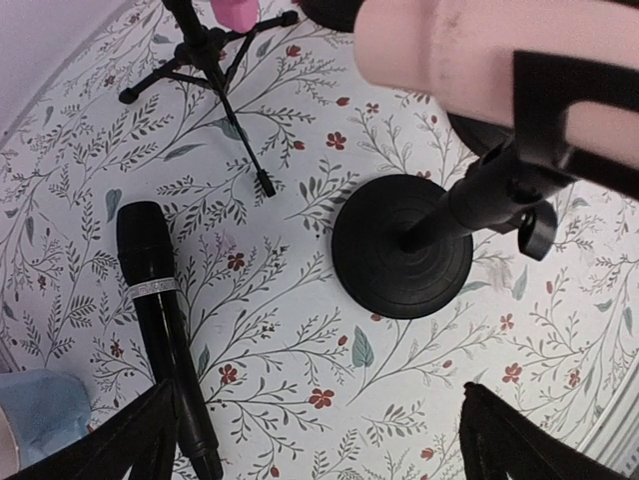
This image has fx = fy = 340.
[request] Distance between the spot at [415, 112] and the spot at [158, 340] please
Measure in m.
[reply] 0.280 m
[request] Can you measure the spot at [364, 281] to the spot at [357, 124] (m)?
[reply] 0.132 m
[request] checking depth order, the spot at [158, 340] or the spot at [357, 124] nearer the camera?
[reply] The spot at [158, 340]
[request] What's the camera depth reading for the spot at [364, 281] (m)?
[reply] 0.244 m
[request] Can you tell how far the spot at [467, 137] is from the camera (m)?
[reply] 0.267 m
